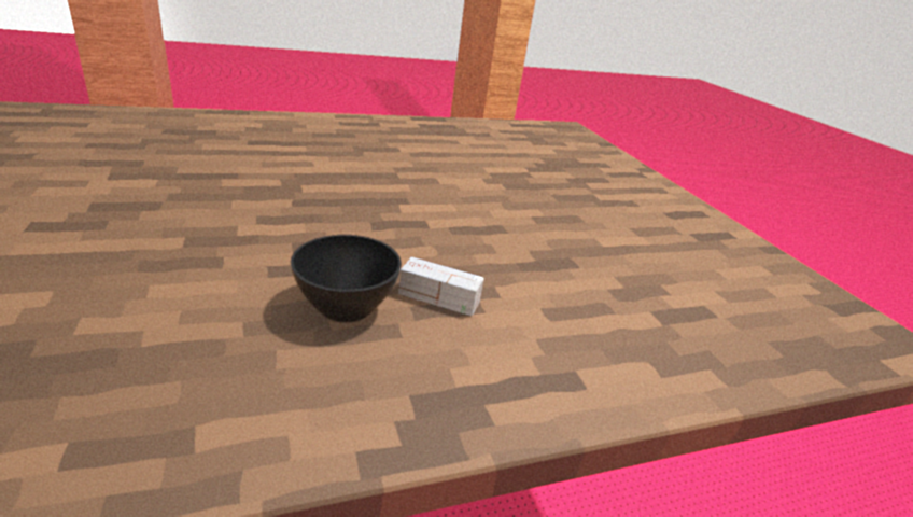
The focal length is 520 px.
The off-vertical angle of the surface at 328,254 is 21°.
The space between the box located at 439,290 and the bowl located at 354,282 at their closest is 10 mm.
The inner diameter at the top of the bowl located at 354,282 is 78 mm.
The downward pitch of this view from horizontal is 30°.
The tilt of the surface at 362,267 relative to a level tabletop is 62°.
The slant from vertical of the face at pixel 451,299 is 0°.
